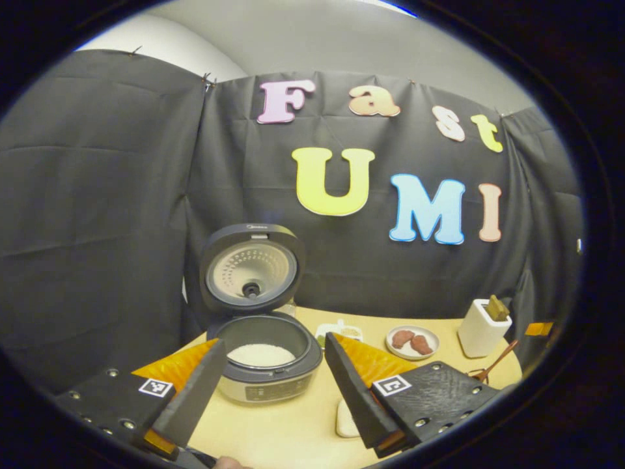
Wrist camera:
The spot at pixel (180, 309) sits 831 mm from the camera.
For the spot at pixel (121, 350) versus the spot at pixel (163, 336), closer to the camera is the spot at pixel (121, 350).
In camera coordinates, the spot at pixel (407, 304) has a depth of 860 mm.
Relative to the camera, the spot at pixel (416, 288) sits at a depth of 851 mm.
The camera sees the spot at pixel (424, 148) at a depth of 797 mm.
